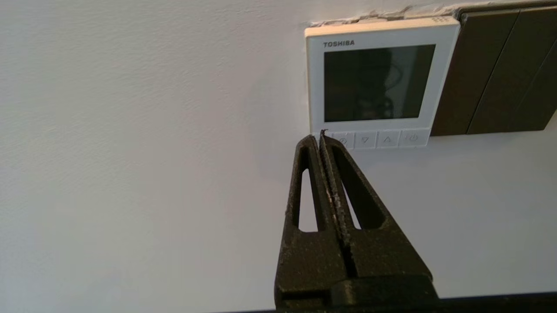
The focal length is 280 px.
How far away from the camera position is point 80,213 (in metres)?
0.289

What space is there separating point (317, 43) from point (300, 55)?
25 millimetres

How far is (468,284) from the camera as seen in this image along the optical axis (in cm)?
34.6

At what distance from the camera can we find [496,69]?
7.00 inches

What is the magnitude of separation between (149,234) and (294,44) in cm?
25.1

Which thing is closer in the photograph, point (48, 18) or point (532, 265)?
point (48, 18)

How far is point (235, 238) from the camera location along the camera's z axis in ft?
1.016

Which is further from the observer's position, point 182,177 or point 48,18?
point 182,177

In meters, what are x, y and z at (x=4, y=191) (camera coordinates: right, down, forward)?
(-0.273, 0.034, 0.274)

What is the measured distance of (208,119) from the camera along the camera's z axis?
22.6 cm

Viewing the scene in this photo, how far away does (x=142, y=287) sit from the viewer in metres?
0.366

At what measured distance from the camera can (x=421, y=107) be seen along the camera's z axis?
19.2 cm

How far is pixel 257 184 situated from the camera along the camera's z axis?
0.265 meters

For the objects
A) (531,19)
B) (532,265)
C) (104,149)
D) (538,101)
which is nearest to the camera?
(531,19)

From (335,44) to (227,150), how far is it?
0.416 feet

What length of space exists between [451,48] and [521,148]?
12.5 cm

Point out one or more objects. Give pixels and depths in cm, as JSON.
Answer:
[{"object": "buttons", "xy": [376, 140], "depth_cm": 21.3}, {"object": "dark brown plate", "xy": [496, 74], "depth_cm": 18.0}]

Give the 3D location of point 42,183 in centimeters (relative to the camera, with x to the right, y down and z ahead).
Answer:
(-22.9, 2.6, 26.7)
